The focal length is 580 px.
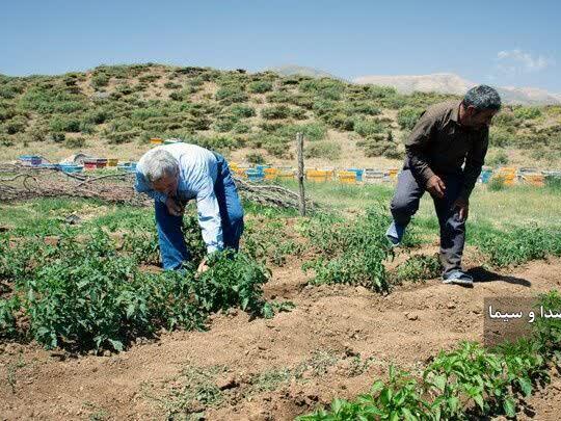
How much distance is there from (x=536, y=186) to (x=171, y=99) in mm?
22717

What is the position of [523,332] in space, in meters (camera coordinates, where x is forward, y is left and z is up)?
(4.09, -1.75, -0.88)

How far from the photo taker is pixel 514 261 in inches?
231

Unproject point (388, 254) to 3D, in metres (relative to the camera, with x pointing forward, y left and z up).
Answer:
(5.23, -0.98, -0.40)

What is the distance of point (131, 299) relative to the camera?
378 centimetres

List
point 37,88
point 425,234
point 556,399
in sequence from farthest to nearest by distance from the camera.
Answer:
1. point 37,88
2. point 425,234
3. point 556,399

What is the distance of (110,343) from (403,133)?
75.9ft

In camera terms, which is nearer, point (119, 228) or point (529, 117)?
point (119, 228)

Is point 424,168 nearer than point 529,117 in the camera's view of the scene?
Yes

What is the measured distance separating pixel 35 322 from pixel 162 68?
3712 centimetres

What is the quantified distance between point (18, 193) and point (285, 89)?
81.3 feet

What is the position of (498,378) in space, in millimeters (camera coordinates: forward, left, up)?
(3119, -1195, -924)

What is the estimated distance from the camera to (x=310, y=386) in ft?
10.7

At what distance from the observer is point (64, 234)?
5233 millimetres

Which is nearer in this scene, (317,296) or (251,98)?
(317,296)

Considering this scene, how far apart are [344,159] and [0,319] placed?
60.9 feet

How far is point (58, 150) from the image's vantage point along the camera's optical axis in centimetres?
2331

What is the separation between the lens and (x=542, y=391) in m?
3.48

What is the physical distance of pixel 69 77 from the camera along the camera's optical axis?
3625 cm

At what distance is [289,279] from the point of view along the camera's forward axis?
537 centimetres

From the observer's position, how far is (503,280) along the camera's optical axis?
525cm

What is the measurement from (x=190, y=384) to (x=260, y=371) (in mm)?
426

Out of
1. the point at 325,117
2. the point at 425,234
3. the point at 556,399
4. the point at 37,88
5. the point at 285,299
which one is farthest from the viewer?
the point at 37,88
